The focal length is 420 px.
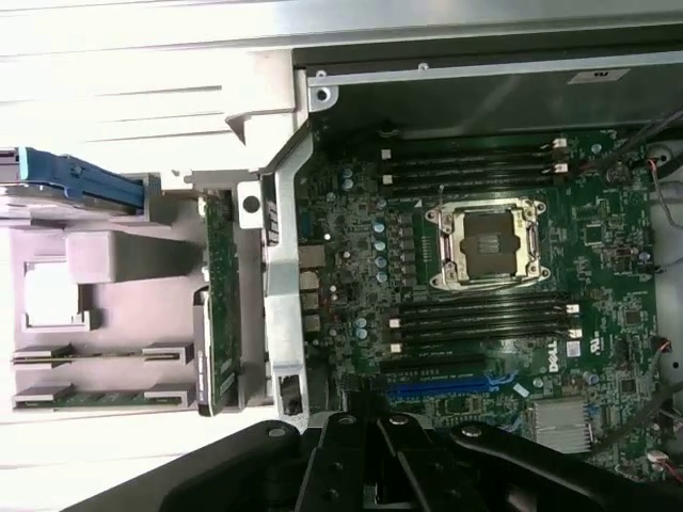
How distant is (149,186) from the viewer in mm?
328

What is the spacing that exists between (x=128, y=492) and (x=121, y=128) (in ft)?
1.196

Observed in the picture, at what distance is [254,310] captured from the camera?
1.181 feet

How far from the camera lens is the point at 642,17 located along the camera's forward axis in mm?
358

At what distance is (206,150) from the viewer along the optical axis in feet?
1.200

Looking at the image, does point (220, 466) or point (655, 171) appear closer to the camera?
point (220, 466)

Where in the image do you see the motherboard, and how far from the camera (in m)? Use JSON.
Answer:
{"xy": [353, 267], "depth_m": 0.353}

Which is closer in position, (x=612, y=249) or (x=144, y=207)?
(x=144, y=207)

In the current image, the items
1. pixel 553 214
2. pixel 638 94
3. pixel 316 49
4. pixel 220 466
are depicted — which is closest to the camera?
pixel 220 466

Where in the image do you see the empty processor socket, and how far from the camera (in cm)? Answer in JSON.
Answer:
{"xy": [485, 242], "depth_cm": 35.0}

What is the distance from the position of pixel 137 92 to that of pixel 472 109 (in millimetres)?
283

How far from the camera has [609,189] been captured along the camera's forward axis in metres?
0.355

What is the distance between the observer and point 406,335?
351 millimetres

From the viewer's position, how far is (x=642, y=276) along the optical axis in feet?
1.166

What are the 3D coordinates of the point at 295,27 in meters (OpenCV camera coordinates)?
(-0.039, -0.204, 0.364)

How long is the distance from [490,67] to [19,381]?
435mm

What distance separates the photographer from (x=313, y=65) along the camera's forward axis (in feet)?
0.668

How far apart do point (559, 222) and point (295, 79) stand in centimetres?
26.3

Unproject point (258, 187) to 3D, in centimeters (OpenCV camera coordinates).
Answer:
(-4.2, -3.8, 21.7)
